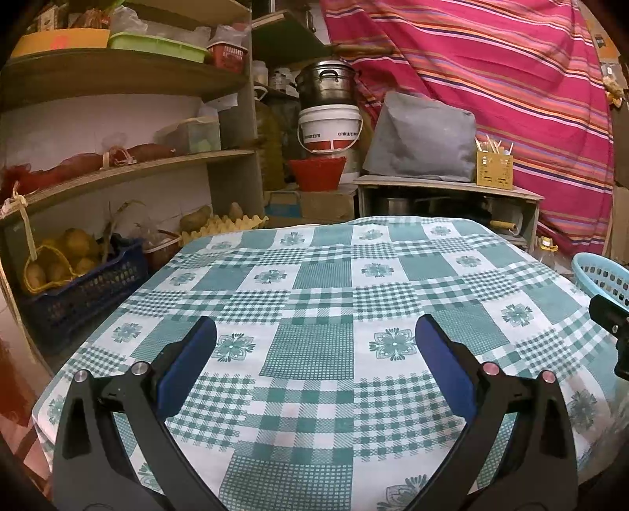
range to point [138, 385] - 5.3 centimeters
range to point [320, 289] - 31.6 centimeters
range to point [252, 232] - 52.8 centimeters
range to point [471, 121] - 69.5 centimeters
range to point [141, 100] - 54.4 centimeters
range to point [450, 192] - 91.5 centimeters
